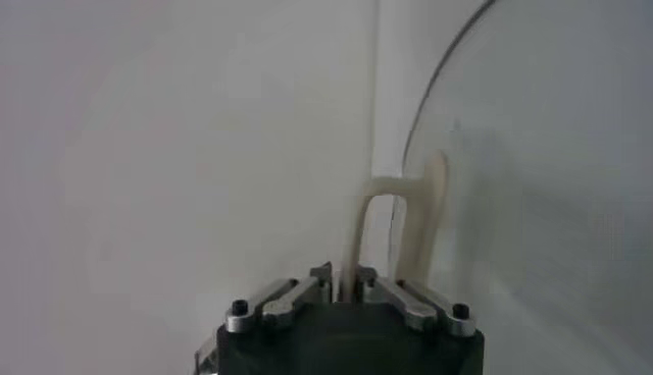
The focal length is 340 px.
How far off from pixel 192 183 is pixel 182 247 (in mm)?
113

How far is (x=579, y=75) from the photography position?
0.407 ft

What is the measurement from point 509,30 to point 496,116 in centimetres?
4.2

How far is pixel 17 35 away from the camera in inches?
16.40

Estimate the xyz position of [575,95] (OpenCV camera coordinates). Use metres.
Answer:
(0.094, -0.035, 0.125)

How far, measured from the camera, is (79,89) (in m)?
0.443

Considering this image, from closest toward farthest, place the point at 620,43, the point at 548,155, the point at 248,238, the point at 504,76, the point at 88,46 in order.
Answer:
the point at 620,43
the point at 548,155
the point at 504,76
the point at 88,46
the point at 248,238

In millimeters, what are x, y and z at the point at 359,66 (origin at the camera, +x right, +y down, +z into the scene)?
(43, -166, 454)

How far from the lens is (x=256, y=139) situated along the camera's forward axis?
484mm

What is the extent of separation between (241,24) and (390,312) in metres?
0.404

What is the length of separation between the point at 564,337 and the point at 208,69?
1.504 feet

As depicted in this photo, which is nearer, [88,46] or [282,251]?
[88,46]

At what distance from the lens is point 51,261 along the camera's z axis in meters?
0.533

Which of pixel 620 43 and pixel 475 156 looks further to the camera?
pixel 475 156

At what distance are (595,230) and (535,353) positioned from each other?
68 mm

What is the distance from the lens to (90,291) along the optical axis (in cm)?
55.9

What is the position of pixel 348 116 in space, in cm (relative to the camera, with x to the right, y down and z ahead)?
(2.9, -10.3, 47.8)

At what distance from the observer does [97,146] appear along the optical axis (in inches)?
18.59

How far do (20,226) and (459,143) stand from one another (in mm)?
632

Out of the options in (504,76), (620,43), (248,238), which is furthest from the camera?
(248,238)

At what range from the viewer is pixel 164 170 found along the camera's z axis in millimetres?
492

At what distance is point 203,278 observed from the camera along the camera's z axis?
56.4 centimetres
